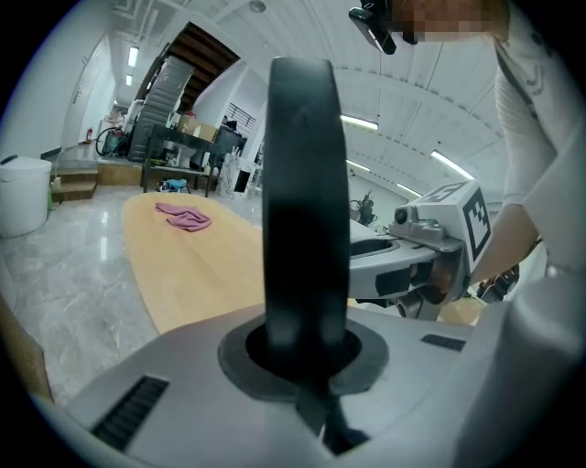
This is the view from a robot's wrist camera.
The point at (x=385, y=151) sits 11.1 feet from the camera.
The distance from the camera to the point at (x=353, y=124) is 9.6 feet.
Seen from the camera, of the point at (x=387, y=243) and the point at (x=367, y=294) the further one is the point at (x=387, y=243).
